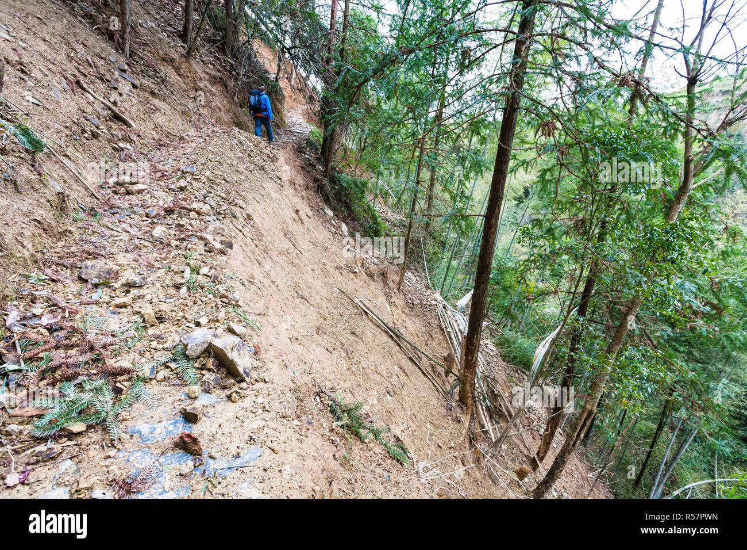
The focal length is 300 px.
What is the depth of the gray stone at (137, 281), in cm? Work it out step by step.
Opposite edges: (125, 281), (147, 280)
Real size ≈ 20.6 cm
Size in pixels = √((147 - 125)² + (281 - 280)²) = 22 px
Distance from the camera = focal length × real size / size in pixels = 300 × 20.6 / 22 = 280.9 cm
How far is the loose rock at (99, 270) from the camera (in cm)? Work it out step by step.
Opposite edges: (81, 268), (118, 275)
Real size ≈ 35.3 cm
Size in pixels = √((118 - 81)² + (275 - 268)²) = 38 px
Distance from the camera = focal length × real size / size in pixels = 300 × 35.3 / 38 = 278.7 cm
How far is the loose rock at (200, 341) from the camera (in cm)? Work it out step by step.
Opposite edges: (184, 349), (215, 333)
Real size ≈ 29.3 cm
Size in pixels = √((215 - 184)² + (349 - 333)²) = 35 px
Distance from the camera = focal length × real size / size in pixels = 300 × 29.3 / 35 = 251.1 cm
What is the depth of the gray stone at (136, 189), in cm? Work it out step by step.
Opposite edges: (125, 190), (147, 188)
Real size ≈ 29.4 cm
Size in pixels = √((147 - 125)² + (190 - 188)²) = 22 px
Distance from the camera = focal length × real size / size in pixels = 300 × 29.4 / 22 = 400.9 cm
